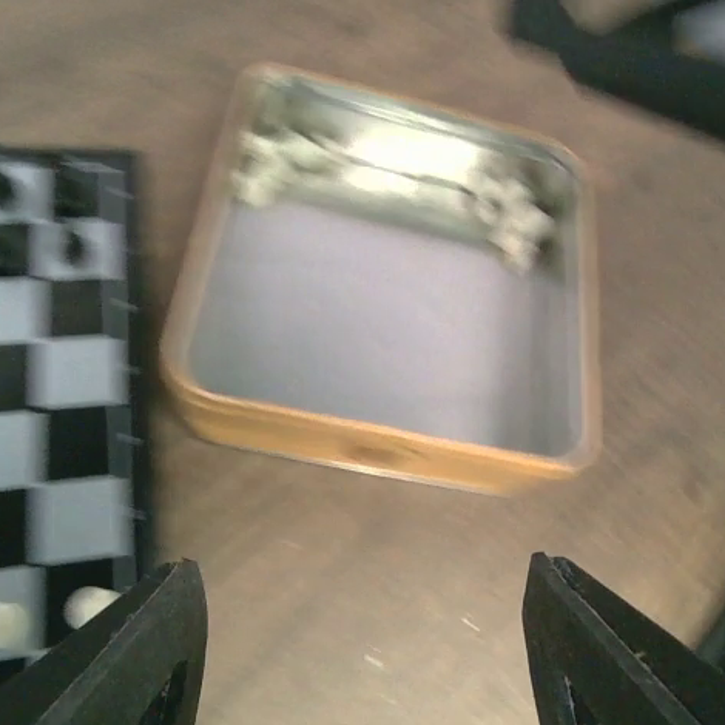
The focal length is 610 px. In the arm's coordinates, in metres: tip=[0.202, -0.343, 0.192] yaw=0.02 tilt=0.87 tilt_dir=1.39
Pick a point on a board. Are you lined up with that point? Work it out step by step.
Board: pixel (8, 469)
Where the gripper would land, going straight down: (270, 626)
Gap right in the image: about -0.111 m
Gap up in the image: about 0.058 m
Image right, in the arm's axes = (cos(yaw), sin(yaw)) = (cos(0.02), sin(0.02)) = (1.000, 0.020)
Image up, in the arm's axes = (-sin(yaw), cos(yaw)) = (-0.020, 1.000)
Move = gap right * image right + gap up * image up = -0.111 * (1.000, 0.020) + 0.058 * (-0.020, 1.000) = (-0.112, 0.056) m
New position = tip + move = (0.202, -0.343) + (-0.112, 0.056) = (0.090, -0.287) m
Distance to move = sqrt((-0.112)^2 + 0.056^2) = 0.125 m
Lined up (within 0.02 m)? 0.125 >= 0.02, so no
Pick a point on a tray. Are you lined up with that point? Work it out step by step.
Tray: pixel (378, 315)
Where the gripper would land, going straight down: (270, 626)
Gap right in the image: about 0.049 m
Gap up in the image: about 0.154 m
Image right, in the arm's axes = (cos(yaw), sin(yaw)) = (cos(0.02), sin(0.02)) = (1.000, 0.020)
Image up, in the arm's axes = (-sin(yaw), cos(yaw)) = (-0.020, 1.000)
Move = gap right * image right + gap up * image up = 0.049 * (1.000, 0.020) + 0.154 * (-0.020, 1.000) = (0.046, 0.155) m
New position = tip + move = (0.202, -0.343) + (0.046, 0.155) = (0.248, -0.188) m
Distance to move = sqrt(0.046^2 + 0.155^2) = 0.162 m
Lined up (within 0.02 m)? 0.162 >= 0.02, so no
